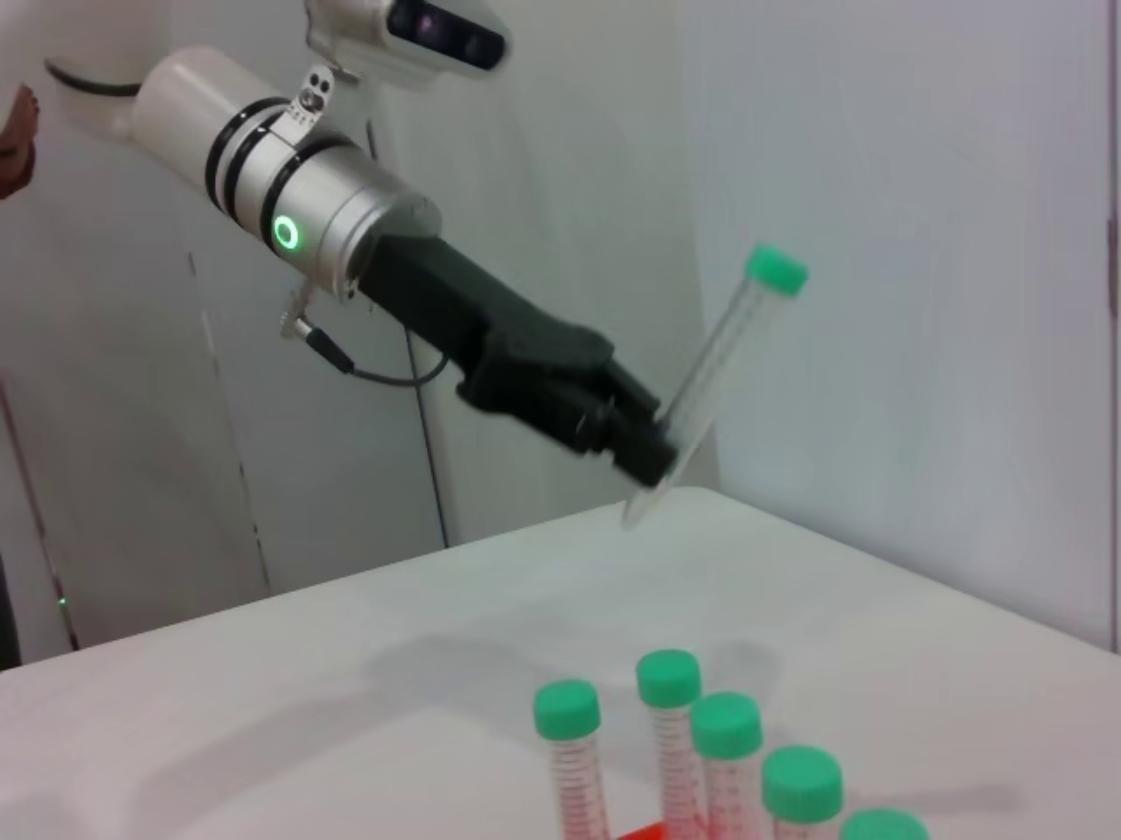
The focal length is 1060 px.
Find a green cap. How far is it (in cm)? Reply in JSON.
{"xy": [803, 786], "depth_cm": 26.2}
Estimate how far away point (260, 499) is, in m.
2.279
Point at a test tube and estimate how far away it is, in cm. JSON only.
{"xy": [566, 707], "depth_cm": 30.1}
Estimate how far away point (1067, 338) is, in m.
0.572
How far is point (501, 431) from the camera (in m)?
1.915
